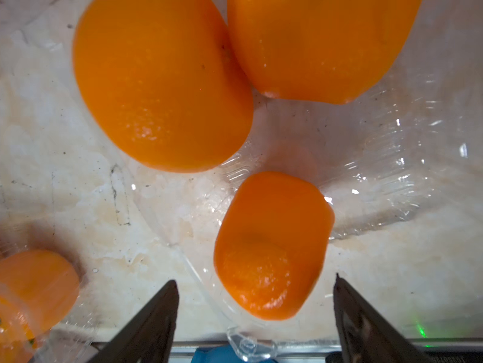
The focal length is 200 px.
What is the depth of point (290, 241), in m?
0.100
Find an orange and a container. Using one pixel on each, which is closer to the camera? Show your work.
Orange: pixel (277, 238), depth ~ 9.9 cm
Container: pixel (420, 160), depth ~ 13.5 cm
Depths: 9.9 < 13.5
Closer: orange
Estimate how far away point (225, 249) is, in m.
0.105
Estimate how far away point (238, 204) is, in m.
0.116
